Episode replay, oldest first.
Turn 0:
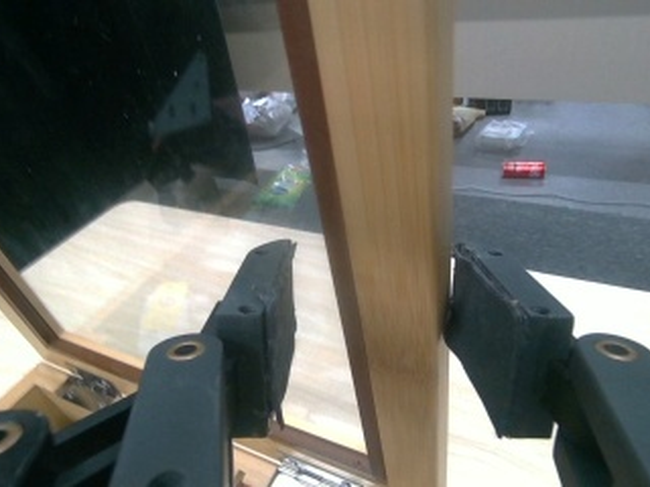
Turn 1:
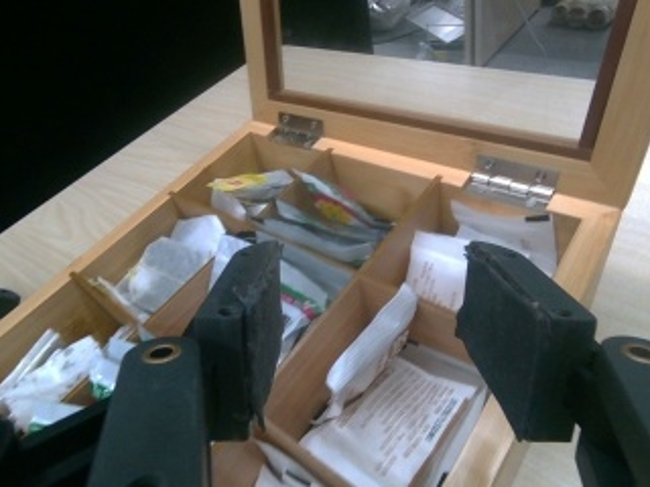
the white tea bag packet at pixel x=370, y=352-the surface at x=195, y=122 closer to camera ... the white tea bag packet at pixel x=370, y=352
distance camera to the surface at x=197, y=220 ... 0.25 m
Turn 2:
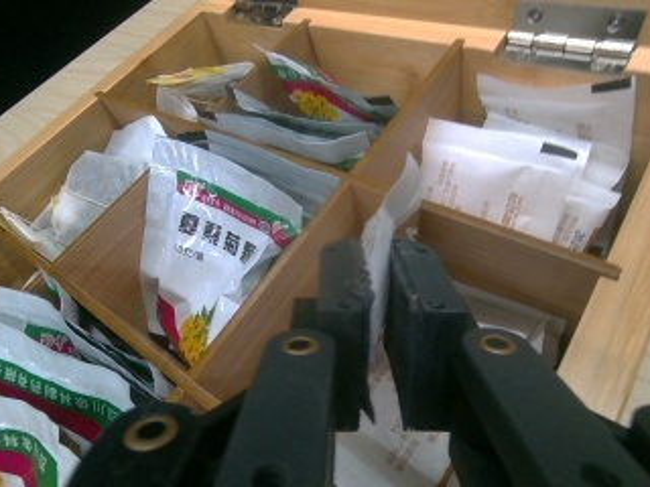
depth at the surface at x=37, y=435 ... 0.11 m
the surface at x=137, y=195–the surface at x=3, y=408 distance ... 0.07 m
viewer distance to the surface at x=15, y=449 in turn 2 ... 0.11 m
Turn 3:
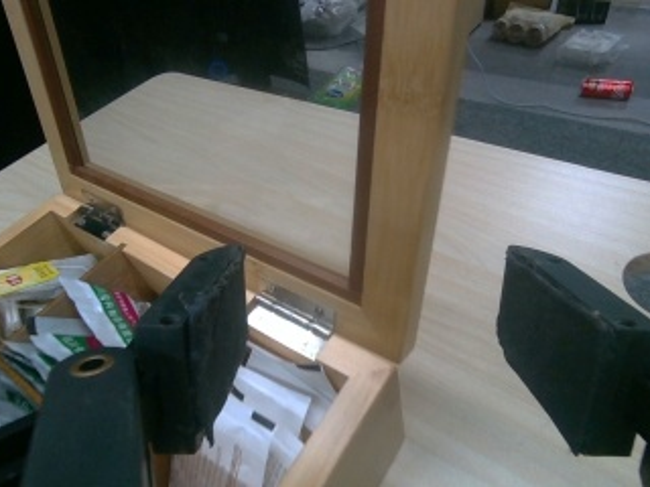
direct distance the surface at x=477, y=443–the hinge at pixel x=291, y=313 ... 0.11 m
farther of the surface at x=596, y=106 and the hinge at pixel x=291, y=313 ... the surface at x=596, y=106
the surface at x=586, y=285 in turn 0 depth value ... 0.33 m
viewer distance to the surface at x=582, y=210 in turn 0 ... 1.39 m
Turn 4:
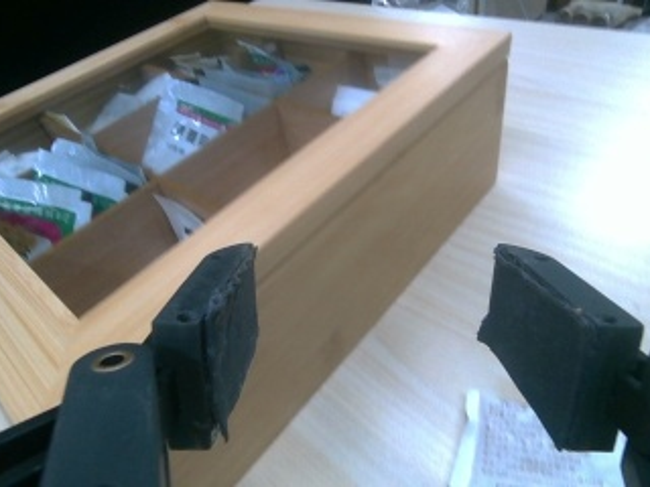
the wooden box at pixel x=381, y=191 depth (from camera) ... 0.17 m
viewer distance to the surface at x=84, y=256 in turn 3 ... 0.25 m
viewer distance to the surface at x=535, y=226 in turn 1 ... 0.19 m
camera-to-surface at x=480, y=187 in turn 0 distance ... 1.57 m
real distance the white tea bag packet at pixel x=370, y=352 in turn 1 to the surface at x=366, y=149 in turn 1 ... 0.13 m
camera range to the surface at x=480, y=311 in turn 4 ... 0.20 m
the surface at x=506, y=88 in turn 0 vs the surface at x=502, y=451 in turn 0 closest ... the surface at x=502, y=451 in turn 0
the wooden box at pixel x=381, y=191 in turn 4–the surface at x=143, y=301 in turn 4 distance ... 0.09 m
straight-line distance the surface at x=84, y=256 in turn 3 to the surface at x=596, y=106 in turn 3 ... 1.57 m
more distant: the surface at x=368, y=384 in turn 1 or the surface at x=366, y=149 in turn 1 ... the surface at x=366, y=149 in turn 1
